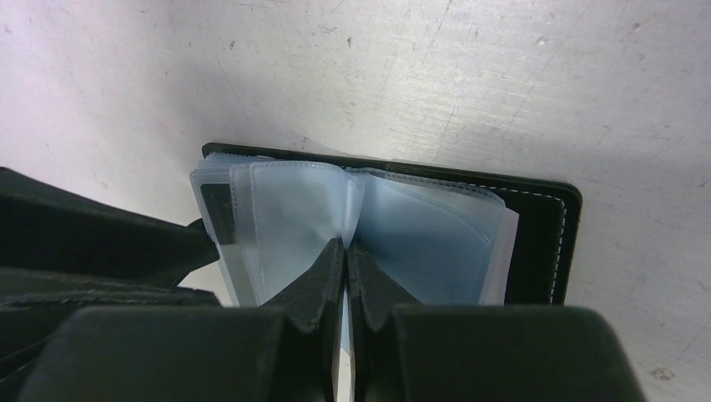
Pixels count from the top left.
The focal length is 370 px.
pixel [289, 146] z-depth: 148 millimetres
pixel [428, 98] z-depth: 107 millimetres
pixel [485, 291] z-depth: 122 millimetres
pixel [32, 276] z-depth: 98 millimetres
